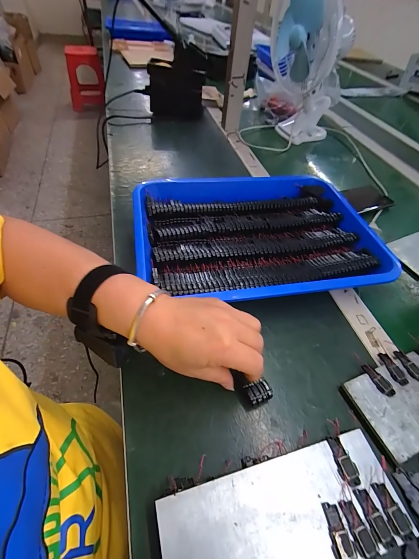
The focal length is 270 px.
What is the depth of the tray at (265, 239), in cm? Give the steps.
Edge pixels: (135, 269), (399, 260)
Physical size ≈ 41.3 cm
Apparent size = √((399 − 135)² + (269 − 260)²) = 264 px
Depth = focal length × physical size / apparent size = 270 × 41.3 / 264 = 42.2 cm
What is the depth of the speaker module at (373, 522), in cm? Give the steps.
Edge pixels: (357, 489), (391, 547)
Physical size ≈ 5.4 cm
Apparent size = √((391 − 357)² + (547 − 489)²) = 67 px
Depth = focal length × physical size / apparent size = 270 × 5.4 / 67 = 21.8 cm
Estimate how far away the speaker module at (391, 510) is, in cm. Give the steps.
Edge pixels: (375, 483), (405, 538)
Physical size ≈ 5.1 cm
Apparent size = √((405 − 375)² + (538 − 483)²) = 63 px
Depth = focal length × physical size / apparent size = 270 × 5.1 / 63 = 21.9 cm
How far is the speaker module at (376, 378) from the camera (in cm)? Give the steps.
Edge pixels: (364, 364), (392, 396)
Physical size ≈ 4.8 cm
Apparent size = √((392 − 364)² + (396 − 364)²) = 43 px
Depth = focal length × physical size / apparent size = 270 × 4.8 / 43 = 30.1 cm
